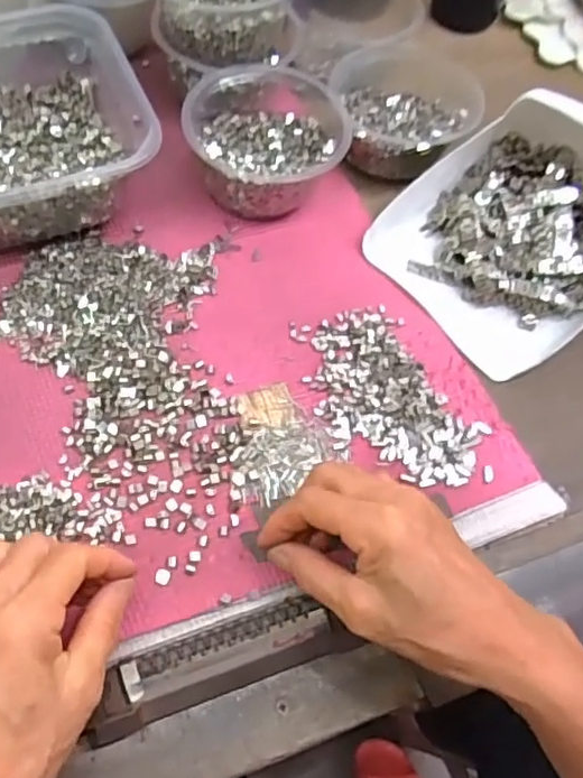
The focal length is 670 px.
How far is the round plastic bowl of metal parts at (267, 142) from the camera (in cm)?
49.9
